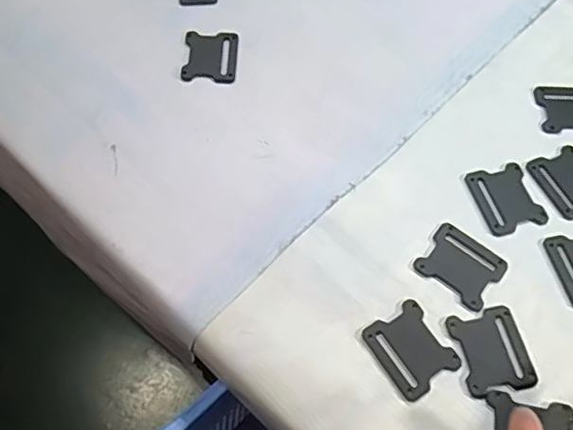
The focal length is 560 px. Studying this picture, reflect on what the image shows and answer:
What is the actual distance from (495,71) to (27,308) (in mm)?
948

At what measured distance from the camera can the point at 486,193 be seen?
413 mm

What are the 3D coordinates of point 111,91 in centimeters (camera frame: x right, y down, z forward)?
(-14.2, -10.0, 44.3)

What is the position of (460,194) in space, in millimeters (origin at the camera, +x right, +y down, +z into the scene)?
(127, -15, 412)

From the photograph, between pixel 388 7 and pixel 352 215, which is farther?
pixel 388 7

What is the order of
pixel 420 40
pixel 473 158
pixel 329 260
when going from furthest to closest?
pixel 420 40 > pixel 473 158 > pixel 329 260

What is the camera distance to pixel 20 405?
3.484 ft

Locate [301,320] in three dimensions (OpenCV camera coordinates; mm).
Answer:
(10, 68, 366)

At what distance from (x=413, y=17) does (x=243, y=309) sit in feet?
0.986

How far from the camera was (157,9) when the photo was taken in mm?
476

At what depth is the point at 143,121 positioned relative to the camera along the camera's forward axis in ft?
1.403

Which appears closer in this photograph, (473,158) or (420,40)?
(473,158)

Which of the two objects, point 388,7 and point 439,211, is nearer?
point 439,211

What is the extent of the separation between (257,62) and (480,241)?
8.84 inches

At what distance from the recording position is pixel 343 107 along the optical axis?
43.9cm

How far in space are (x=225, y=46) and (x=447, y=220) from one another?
0.228 metres

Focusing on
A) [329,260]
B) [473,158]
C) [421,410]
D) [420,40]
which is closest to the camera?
[421,410]

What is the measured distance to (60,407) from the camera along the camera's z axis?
1061mm

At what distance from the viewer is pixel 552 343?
0.368 m

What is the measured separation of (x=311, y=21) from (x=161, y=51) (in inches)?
5.16

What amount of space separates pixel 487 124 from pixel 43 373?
3.155 ft

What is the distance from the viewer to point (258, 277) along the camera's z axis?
0.378 metres

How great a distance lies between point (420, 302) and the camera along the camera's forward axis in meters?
0.374
